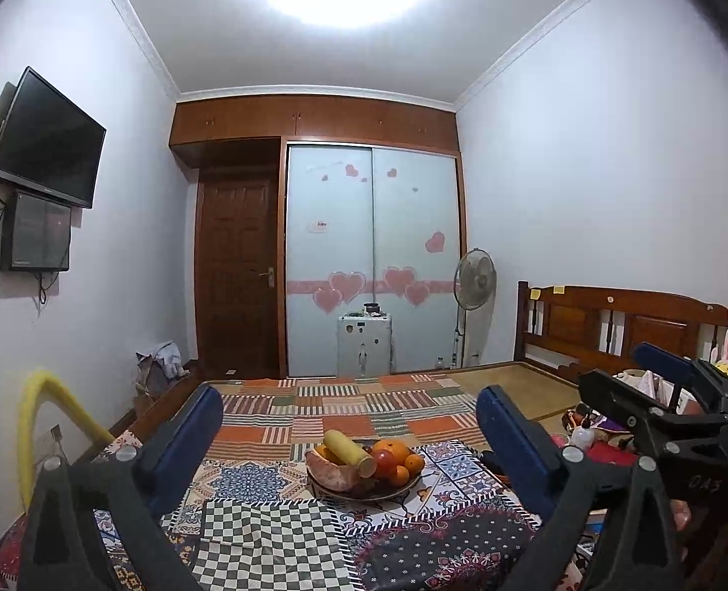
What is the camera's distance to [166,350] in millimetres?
1786

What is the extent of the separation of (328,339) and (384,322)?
0.564 meters

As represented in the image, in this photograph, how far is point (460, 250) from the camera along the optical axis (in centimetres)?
258.5

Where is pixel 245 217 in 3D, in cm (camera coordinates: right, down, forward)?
(-115.4, -76.8, 280.5)

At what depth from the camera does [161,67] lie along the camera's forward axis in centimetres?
147.1

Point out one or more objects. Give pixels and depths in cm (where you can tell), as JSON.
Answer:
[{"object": "banana", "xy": [346, 452], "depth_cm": 41.8}, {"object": "red apple", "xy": [385, 461], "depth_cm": 41.9}, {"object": "patchwork cloth", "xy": [273, 538], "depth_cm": 30.2}, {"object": "wooden bed", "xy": [616, 322], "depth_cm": 110.9}, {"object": "yellow foam tube", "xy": [28, 418]}, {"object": "metal fruit bowl", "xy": [402, 489], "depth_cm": 41.0}]

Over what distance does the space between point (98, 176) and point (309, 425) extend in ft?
5.563

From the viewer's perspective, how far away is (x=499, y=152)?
1958mm

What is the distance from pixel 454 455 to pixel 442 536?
0.229m

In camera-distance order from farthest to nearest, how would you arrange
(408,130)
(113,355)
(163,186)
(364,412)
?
(408,130) → (163,186) → (113,355) → (364,412)

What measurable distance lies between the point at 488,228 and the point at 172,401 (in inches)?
90.64

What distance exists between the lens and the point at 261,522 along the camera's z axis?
0.329m

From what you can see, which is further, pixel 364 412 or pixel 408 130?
pixel 408 130

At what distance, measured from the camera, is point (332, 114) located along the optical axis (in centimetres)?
229.5

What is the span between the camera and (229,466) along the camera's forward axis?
18.90 inches

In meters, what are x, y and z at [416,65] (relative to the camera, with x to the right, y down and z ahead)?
(0.433, -1.791, 1.899)

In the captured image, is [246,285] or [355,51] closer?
[355,51]

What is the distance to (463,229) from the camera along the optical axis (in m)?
2.570
